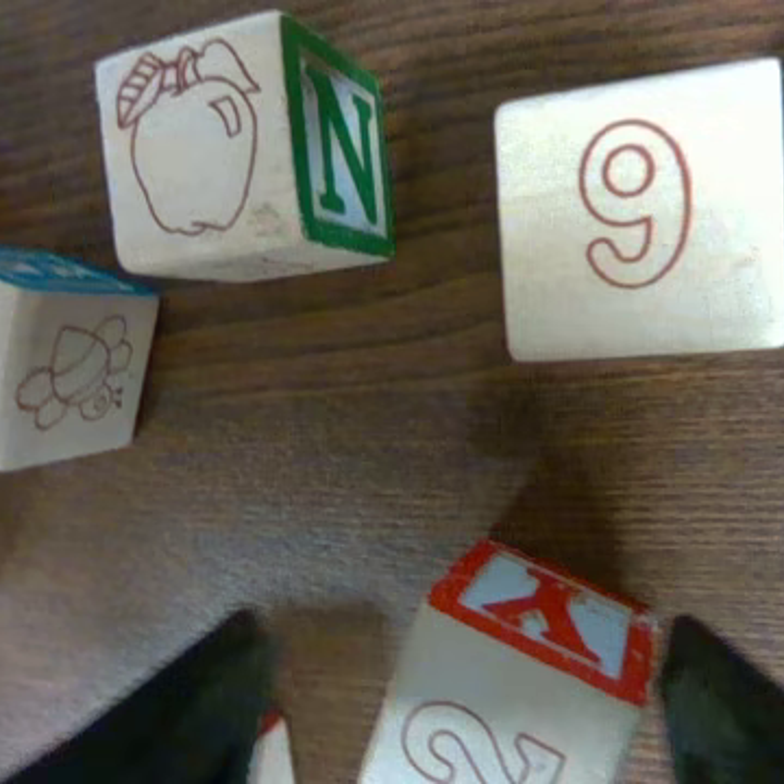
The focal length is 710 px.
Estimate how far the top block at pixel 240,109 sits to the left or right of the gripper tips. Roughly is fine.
left by 29 mm
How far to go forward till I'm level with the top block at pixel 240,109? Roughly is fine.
approx. 28 mm
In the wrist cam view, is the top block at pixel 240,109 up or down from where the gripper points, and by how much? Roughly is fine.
up by 66 mm
